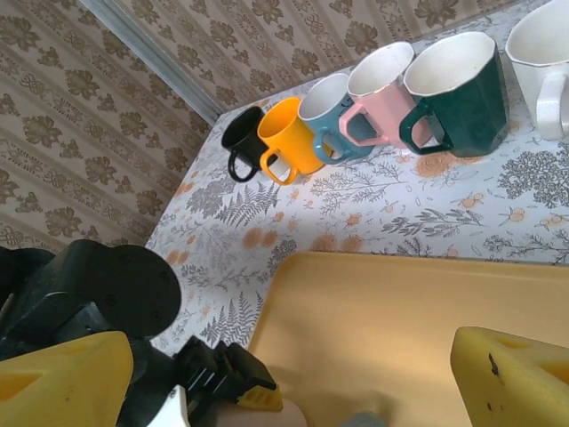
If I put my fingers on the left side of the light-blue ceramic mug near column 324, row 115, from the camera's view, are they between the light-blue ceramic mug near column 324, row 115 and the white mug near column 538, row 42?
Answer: no
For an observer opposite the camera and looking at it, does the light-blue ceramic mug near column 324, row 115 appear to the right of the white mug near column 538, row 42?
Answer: yes
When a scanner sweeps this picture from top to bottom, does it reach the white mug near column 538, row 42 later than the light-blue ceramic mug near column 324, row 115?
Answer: no
